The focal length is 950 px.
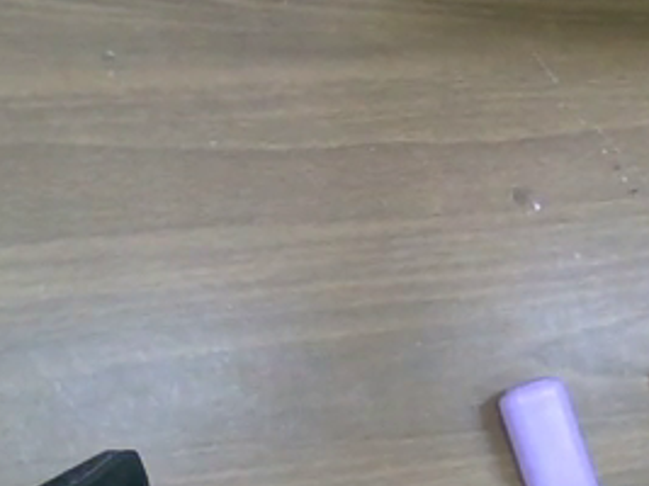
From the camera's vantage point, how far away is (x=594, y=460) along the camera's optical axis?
1.061 feet

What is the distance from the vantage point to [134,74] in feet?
1.12

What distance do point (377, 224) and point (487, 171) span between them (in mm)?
45

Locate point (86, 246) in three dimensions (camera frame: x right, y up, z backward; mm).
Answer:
(-77, -2, -326)

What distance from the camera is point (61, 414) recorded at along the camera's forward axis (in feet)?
1.03

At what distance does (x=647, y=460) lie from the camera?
1.067ft

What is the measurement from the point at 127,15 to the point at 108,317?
10.4 centimetres

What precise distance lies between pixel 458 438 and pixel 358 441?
0.113ft

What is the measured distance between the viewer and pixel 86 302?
32.2cm

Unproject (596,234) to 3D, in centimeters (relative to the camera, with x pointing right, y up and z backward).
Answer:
(10.0, 0.3, -34.3)

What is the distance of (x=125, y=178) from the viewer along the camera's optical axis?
33.3cm

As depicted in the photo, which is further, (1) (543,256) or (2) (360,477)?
(1) (543,256)

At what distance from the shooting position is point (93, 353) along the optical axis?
31.8cm

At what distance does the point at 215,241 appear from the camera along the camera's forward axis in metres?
0.33

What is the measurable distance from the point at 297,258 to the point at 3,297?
0.311 ft

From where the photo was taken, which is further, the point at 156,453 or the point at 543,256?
the point at 543,256

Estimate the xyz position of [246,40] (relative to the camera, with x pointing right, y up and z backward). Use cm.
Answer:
(-2.6, 7.0, -34.8)

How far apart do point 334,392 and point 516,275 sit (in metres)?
0.08

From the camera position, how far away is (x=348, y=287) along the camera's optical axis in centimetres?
33.0

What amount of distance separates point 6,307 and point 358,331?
0.11 m
